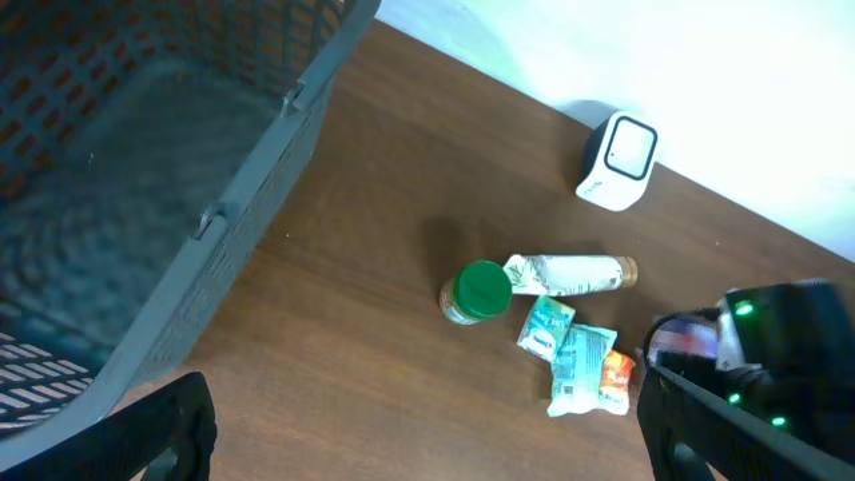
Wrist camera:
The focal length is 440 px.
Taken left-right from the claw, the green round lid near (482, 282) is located 61 mm right.
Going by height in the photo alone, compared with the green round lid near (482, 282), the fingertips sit lower.
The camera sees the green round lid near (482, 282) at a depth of 505 mm.
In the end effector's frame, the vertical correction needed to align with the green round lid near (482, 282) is 192 mm down.
